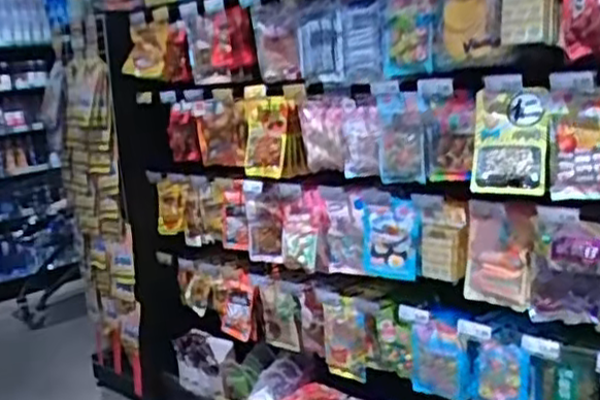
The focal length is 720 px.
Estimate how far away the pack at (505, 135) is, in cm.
170.4
